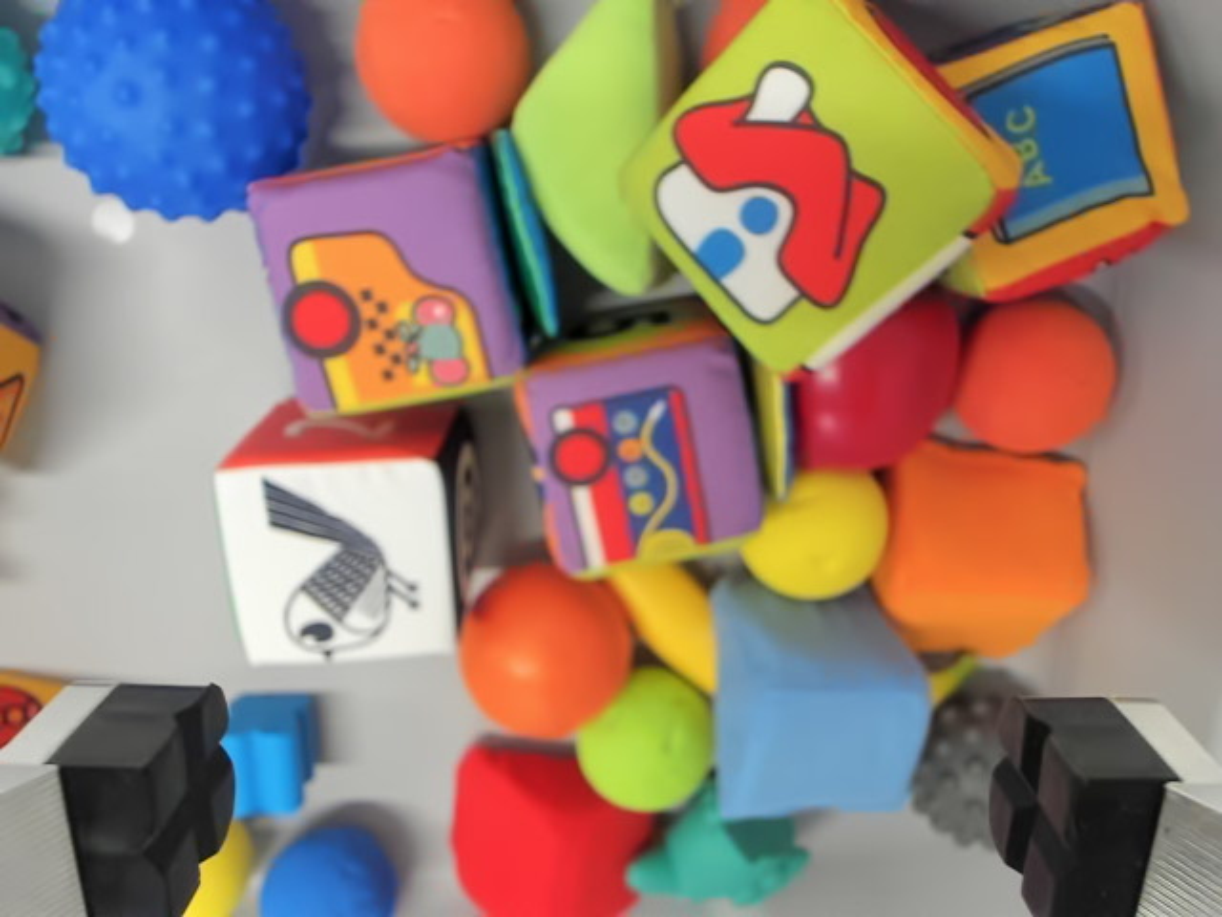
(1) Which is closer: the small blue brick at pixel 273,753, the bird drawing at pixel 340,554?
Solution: The bird drawing sits closer.
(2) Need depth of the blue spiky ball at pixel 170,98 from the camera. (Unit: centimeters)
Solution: 29.5 cm.
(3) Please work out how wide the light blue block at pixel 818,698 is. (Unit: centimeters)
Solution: Around 8.3 cm, I'd say.
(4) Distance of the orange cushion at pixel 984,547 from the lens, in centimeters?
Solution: It's roughly 40.1 cm from the lens.
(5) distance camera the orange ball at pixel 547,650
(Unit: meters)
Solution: Roughly 0.376 m from the viewpoint.
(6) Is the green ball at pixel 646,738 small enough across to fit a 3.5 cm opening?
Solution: no
